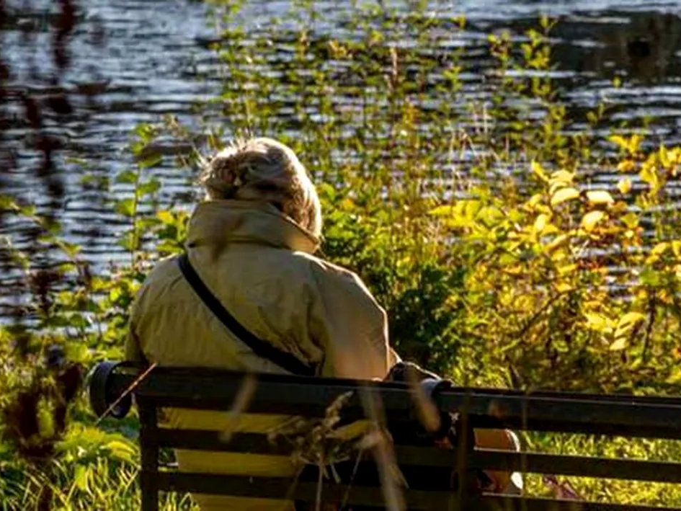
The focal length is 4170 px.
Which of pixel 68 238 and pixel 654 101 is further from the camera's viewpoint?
pixel 654 101

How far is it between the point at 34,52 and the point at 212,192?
5211 millimetres

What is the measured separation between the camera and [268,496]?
24.2 feet

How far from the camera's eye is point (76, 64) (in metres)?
3.98

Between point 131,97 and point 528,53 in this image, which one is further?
point 131,97

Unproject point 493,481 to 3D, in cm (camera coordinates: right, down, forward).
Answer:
(30, 44, 806)

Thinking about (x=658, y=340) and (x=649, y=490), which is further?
(x=658, y=340)

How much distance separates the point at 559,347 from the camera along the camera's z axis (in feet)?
57.1

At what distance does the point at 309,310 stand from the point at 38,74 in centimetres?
439

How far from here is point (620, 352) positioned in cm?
1735

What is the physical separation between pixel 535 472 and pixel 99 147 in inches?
1132

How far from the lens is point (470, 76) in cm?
4524

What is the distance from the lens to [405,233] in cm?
1869

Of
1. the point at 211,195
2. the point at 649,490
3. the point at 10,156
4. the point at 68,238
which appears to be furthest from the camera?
the point at 68,238

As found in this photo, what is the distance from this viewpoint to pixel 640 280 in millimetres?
17007

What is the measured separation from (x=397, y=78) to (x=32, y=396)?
55.7 feet

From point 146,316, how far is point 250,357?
1.50ft

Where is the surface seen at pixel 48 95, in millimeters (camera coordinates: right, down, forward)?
(-272, -149, 3881)

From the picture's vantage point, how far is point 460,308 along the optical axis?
16.4 metres

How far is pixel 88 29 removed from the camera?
4.09m

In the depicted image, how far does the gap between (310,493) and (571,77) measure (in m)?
40.5

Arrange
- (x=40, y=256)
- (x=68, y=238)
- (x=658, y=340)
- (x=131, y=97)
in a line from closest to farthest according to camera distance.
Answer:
(x=40, y=256) → (x=658, y=340) → (x=68, y=238) → (x=131, y=97)

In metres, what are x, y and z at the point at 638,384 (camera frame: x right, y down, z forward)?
(1.21, 0.52, 16.91)
